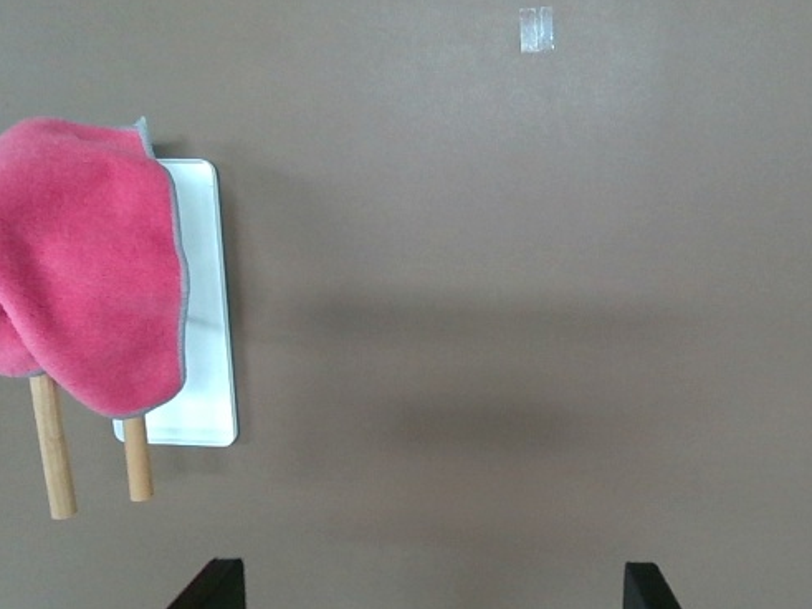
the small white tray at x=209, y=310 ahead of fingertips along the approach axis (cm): 36.3
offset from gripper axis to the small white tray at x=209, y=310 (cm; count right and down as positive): (-21.0, -4.8)
